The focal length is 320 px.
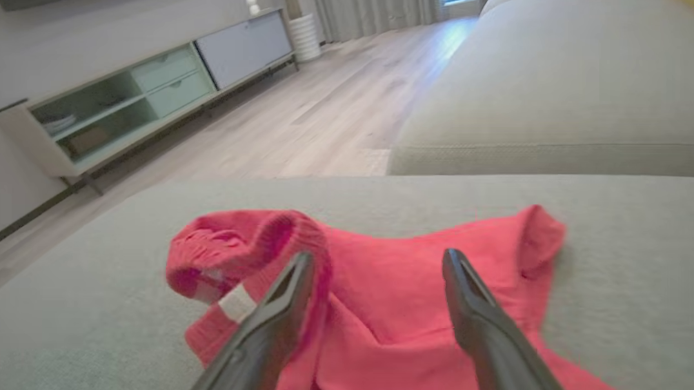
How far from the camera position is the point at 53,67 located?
6.052 ft

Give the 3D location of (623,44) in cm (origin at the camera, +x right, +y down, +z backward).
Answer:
(47.0, -26.0, -52.3)

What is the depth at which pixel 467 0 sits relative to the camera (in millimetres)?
3078

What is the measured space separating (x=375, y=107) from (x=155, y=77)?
1290 mm

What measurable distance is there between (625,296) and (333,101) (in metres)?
1.93

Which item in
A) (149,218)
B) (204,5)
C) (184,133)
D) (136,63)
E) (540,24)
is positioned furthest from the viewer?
(204,5)

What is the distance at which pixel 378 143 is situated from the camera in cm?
133.1

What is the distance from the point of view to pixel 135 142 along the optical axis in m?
1.91

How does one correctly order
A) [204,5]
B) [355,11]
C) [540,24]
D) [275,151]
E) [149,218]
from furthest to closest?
1. [355,11]
2. [204,5]
3. [275,151]
4. [540,24]
5. [149,218]

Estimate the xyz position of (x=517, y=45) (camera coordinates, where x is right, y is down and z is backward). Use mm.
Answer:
(345, -303, -650)

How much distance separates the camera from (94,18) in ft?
6.59

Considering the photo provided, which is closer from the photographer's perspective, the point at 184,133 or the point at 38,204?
the point at 38,204

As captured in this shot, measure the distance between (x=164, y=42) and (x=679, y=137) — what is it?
2765 mm

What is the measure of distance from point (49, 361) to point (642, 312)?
42.4cm

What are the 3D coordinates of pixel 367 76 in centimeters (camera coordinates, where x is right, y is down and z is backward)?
(14.2, -79.4, -225.0)

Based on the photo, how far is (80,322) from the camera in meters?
0.28

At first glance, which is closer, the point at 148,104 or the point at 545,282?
the point at 545,282

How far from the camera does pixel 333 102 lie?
6.397ft

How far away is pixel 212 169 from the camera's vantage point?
1610mm

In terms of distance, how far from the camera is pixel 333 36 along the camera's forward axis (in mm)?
3756

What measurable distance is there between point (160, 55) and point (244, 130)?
2.069ft

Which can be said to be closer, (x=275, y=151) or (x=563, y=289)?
(x=563, y=289)

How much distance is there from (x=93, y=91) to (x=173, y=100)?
389 mm
